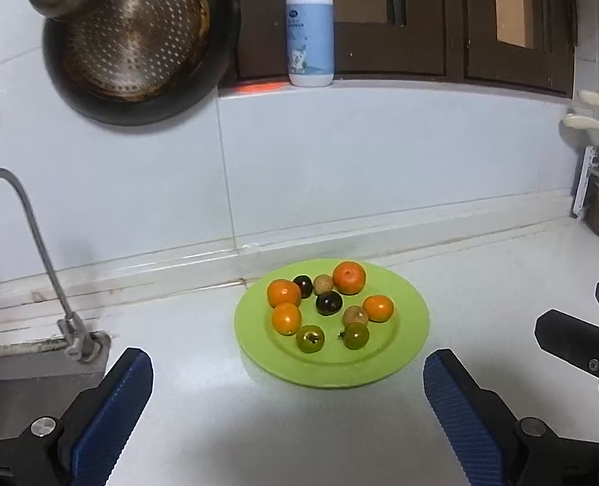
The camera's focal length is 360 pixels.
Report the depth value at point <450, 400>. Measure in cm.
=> 9.0 cm.
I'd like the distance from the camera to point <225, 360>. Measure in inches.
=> It's about 14.4 in away.
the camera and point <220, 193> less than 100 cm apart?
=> Yes
